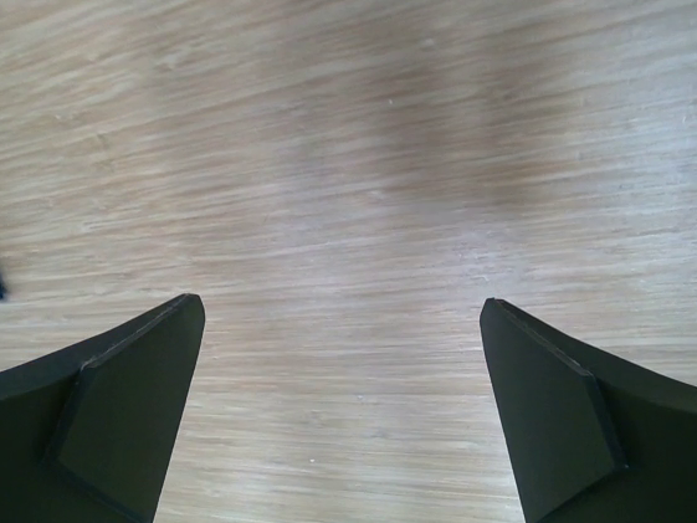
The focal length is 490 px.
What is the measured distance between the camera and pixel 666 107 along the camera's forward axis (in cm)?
14.8

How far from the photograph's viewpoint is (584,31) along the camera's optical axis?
0.480 ft

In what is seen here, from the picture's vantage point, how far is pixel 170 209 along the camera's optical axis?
0.224 metres

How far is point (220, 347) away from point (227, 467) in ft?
0.302

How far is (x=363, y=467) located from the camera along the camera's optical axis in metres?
0.261

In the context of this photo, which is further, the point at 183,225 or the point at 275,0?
the point at 183,225

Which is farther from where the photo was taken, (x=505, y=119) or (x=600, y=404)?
(x=505, y=119)

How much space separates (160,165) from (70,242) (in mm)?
80

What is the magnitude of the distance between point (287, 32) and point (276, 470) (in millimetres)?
233

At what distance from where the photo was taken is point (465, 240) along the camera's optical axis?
188 mm

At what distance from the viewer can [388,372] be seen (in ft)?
0.746

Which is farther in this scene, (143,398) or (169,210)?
(169,210)

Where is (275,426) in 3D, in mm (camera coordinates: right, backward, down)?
(-40, -268, 90)

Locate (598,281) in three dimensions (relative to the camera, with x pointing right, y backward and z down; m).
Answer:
(0.092, -0.179, 0.007)

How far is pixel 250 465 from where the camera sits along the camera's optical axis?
289 millimetres

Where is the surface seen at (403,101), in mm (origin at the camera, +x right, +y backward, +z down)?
(19, -172, -57)

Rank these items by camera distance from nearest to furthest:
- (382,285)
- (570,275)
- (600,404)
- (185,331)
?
(600,404) → (185,331) → (570,275) → (382,285)

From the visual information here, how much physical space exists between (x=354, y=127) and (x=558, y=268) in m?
0.093

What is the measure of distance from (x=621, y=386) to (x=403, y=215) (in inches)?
4.73

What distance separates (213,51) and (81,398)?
0.478 ft

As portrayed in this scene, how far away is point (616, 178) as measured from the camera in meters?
0.162

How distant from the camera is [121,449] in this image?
0.098 m

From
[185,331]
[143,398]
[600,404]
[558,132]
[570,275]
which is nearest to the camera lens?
[600,404]
